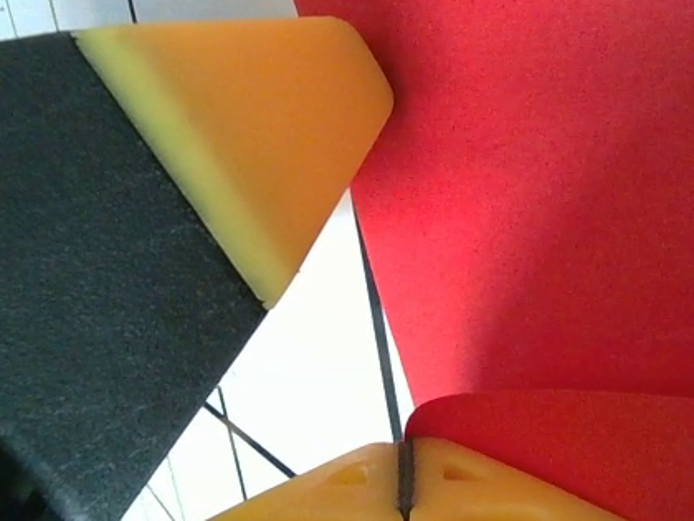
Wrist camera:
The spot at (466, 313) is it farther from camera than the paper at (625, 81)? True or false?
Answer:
True
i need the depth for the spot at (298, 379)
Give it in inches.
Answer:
6.2
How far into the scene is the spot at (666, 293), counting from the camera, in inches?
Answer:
2.7
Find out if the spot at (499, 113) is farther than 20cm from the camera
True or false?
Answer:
False
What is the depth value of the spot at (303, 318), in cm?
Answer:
14.6
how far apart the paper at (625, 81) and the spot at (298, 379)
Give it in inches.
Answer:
4.4
